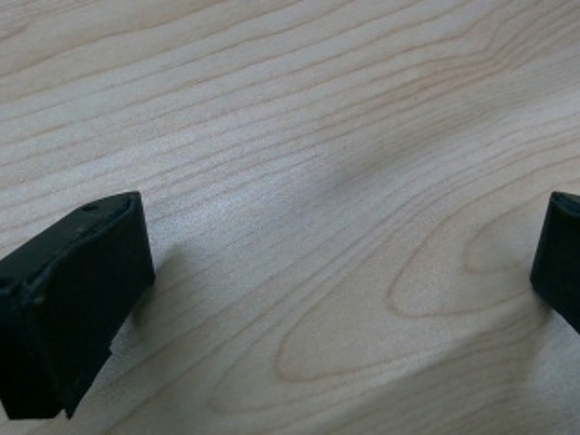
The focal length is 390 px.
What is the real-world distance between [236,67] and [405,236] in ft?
0.289

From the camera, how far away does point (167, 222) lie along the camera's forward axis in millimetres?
131

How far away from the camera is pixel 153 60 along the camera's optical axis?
0.150 metres

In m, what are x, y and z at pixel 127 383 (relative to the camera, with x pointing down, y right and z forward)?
(0.047, -0.046, 0.114)

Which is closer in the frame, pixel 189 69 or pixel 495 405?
pixel 495 405

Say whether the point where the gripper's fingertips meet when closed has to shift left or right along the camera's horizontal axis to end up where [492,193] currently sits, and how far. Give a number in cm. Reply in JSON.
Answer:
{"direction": "right", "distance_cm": 5.4}

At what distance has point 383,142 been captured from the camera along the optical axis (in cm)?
13.9

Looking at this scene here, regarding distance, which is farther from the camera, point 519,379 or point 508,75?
point 508,75

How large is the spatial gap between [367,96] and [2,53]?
0.136 meters

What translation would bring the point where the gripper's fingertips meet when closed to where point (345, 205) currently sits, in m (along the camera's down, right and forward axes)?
(-0.006, 0.002, 0.022)

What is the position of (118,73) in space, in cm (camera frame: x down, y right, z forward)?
(-5.3, -6.3, 14.9)

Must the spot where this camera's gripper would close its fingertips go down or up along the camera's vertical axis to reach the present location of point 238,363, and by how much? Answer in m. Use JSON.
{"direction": "down", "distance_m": 0.041}

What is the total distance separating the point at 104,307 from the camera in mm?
78

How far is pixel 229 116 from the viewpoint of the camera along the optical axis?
14.3 centimetres

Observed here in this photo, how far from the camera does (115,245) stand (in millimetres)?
81

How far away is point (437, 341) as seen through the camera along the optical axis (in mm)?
119

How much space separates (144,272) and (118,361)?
0.094ft

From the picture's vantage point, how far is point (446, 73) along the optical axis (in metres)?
0.149

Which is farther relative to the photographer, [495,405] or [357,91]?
[357,91]

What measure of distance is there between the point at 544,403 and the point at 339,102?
0.119 metres

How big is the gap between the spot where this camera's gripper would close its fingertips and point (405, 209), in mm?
31

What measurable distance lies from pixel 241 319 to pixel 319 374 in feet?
0.094

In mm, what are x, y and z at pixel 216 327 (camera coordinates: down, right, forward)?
(33, -22, 121)

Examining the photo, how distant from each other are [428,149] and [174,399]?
116 mm

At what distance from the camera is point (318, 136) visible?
0.140m
